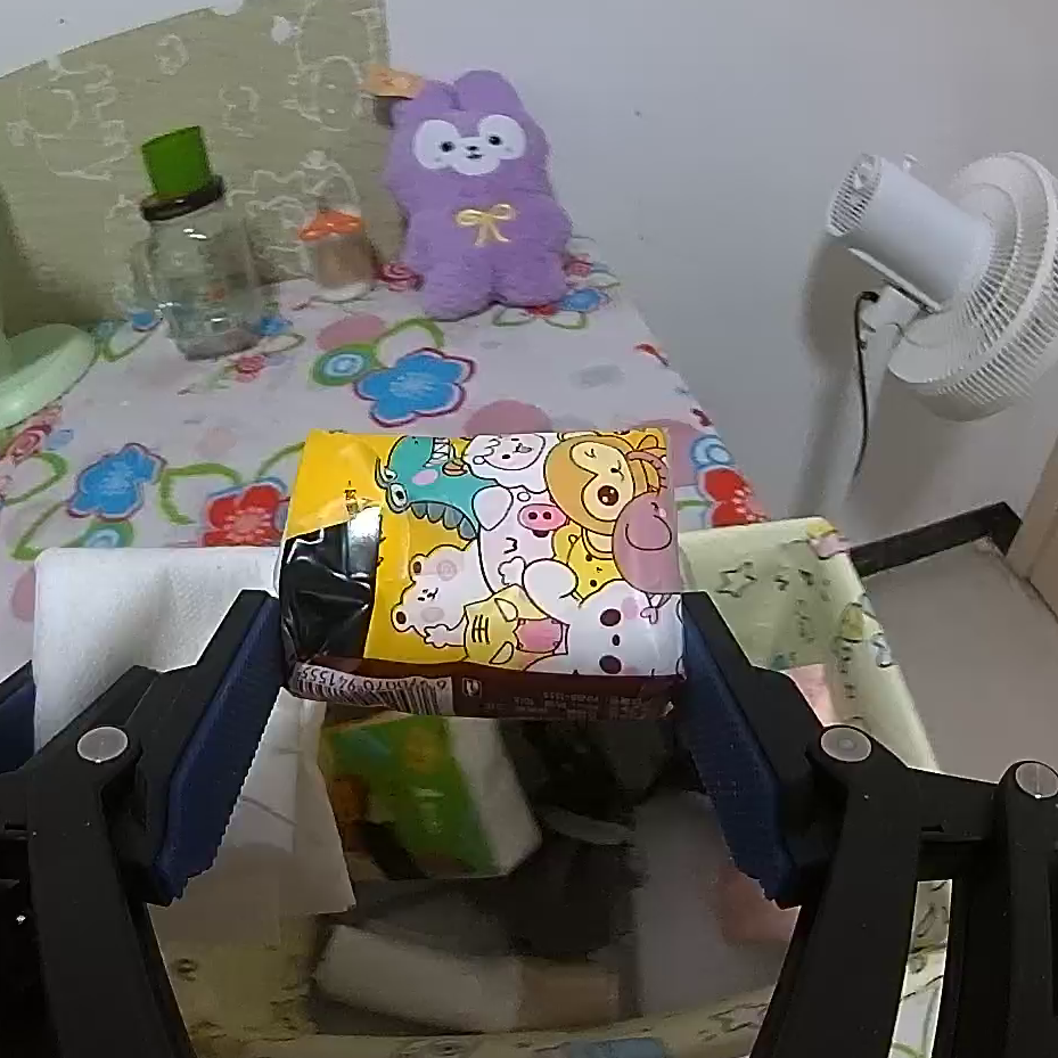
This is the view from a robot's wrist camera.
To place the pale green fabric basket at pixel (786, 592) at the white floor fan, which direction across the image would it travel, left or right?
right
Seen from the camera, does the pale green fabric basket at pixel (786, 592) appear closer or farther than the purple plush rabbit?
closer
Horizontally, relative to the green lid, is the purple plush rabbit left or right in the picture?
right
